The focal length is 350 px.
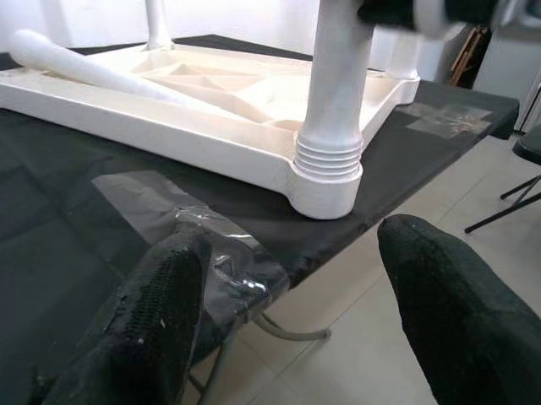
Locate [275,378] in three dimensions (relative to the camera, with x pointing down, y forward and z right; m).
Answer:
(0.427, 0.828, 0.003)

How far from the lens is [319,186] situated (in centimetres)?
24.9

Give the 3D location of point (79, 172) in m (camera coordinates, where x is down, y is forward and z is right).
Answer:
(-0.026, 0.293, -0.166)

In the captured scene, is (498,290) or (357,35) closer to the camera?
(498,290)

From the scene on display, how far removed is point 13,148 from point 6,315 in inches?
8.36

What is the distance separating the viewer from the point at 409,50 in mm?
480

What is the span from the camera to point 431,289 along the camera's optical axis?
2.83 inches

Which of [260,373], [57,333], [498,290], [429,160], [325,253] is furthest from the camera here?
[260,373]

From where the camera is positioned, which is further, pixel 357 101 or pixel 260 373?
pixel 260 373

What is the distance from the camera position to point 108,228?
0.778 ft

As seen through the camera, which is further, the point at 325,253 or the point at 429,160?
the point at 429,160

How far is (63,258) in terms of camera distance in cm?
21.5

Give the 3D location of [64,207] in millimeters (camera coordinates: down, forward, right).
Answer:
(3, 255, -156)

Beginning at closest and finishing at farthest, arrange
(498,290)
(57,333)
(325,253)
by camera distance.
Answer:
(498,290), (57,333), (325,253)

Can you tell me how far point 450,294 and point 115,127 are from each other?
338mm

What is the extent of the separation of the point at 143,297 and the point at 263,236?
0.177m

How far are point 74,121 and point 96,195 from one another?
139mm

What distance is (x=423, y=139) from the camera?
0.405m

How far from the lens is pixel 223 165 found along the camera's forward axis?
11.54 inches

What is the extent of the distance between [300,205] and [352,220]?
0.043 m

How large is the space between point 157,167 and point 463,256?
0.276 m

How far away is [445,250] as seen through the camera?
0.243 ft

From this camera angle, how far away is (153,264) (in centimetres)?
7.5
